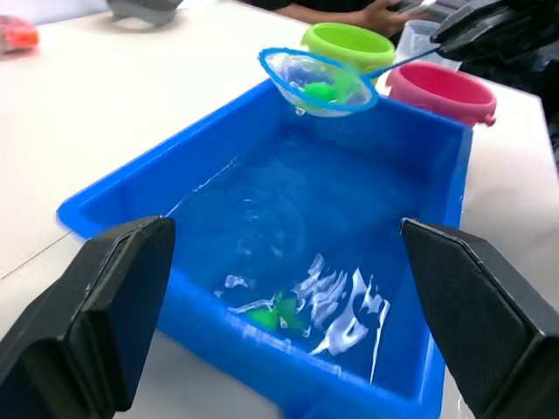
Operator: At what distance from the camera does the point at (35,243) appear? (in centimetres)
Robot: About 23.1 cm.
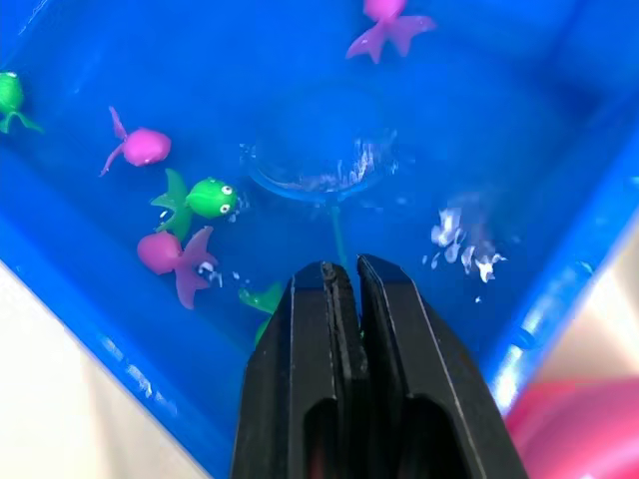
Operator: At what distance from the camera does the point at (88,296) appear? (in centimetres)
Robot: About 11.4 cm.
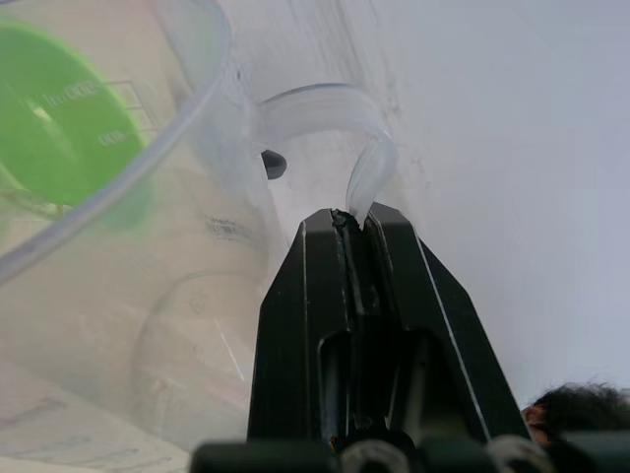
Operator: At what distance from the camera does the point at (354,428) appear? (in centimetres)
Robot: About 6.1 cm.
